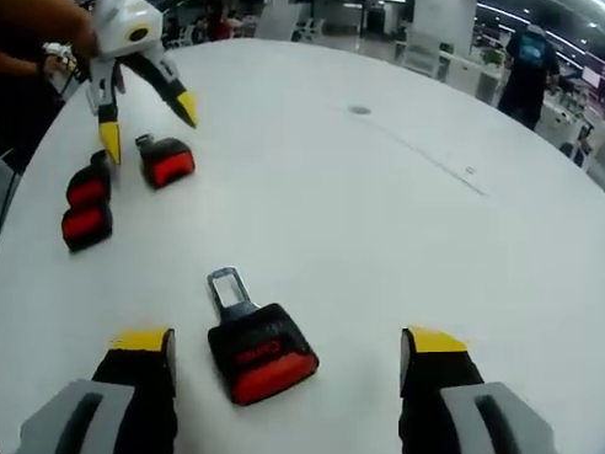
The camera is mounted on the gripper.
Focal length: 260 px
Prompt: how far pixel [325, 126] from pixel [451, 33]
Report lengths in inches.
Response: The distance is about 157.3 in.

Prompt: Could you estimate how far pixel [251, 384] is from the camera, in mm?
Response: Its depth is about 113 mm.

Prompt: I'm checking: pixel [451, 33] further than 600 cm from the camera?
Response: no

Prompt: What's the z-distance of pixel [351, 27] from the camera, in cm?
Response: Roughly 400.2 cm.

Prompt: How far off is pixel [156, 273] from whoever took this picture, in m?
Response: About 0.175 m.

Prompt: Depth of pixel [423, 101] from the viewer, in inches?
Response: 21.3 in from the camera.

